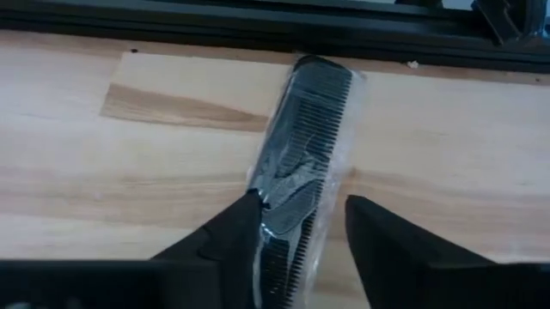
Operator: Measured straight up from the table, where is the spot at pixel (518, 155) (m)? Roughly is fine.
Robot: 0.00 m.
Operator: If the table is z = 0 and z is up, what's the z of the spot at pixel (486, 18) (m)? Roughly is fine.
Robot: 0.02 m.
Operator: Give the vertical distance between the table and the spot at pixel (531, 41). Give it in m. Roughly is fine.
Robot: 0.02 m.
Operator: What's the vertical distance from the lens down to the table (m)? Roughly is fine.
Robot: 0.12 m.
